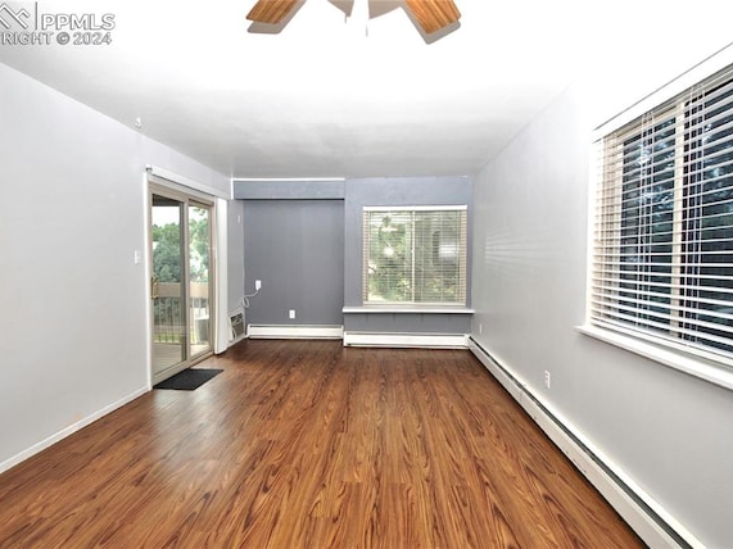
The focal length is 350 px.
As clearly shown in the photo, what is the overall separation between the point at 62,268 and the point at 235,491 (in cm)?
199

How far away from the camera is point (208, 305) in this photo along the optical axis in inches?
183

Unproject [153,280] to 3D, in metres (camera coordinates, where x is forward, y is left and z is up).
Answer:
(3.45, 2.11, -0.06)

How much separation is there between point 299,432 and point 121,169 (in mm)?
2694

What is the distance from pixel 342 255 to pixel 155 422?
344 cm

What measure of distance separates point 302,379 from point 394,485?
1994 mm

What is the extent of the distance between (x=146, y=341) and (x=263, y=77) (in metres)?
2.66

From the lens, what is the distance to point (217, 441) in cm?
247

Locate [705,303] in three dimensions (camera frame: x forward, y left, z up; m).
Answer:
(1.41, -1.36, -0.12)

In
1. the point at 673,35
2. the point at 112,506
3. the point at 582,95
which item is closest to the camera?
the point at 673,35

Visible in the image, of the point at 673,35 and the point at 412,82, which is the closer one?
the point at 673,35

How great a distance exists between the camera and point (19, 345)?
2.19 metres

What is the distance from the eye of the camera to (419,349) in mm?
5008

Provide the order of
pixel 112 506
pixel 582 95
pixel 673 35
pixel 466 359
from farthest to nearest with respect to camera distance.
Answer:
pixel 466 359, pixel 582 95, pixel 112 506, pixel 673 35

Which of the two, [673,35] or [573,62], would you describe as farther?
[573,62]

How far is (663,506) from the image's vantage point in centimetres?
153

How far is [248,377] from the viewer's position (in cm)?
383

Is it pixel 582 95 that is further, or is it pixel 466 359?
pixel 466 359

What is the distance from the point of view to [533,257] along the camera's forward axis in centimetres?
292

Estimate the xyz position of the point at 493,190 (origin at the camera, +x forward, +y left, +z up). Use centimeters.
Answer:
(402, -146, 97)

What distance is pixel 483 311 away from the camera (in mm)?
4434

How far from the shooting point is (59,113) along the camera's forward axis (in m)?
2.46

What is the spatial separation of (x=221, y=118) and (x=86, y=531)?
9.28ft
